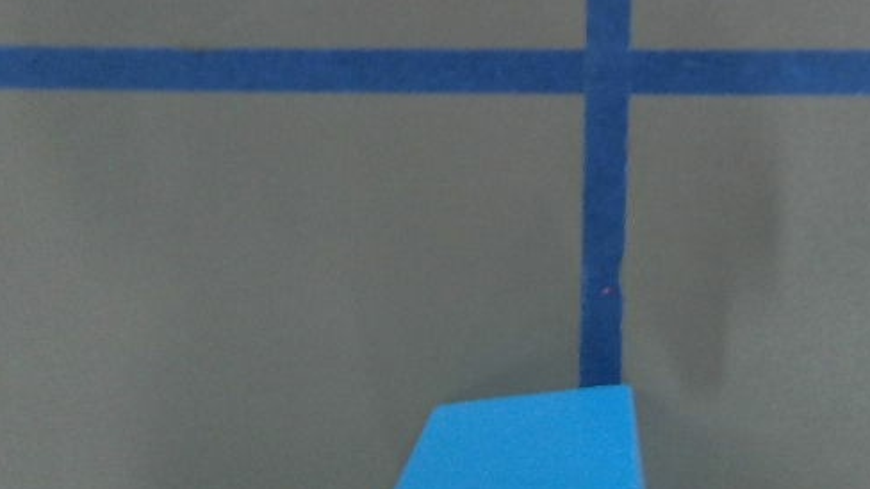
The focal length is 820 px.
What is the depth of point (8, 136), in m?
0.197
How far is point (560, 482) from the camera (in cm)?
15.1
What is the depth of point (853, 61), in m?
0.182
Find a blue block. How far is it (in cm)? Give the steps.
Pixel: (519, 482)
Edge pixels: (402, 478), (642, 478)
Apparent size = 642 - 402 = 240 px
Real size ≈ 4.7 cm
Depth = focal length * real size / apparent size = 820 * 4.7 / 240 = 16.1 cm
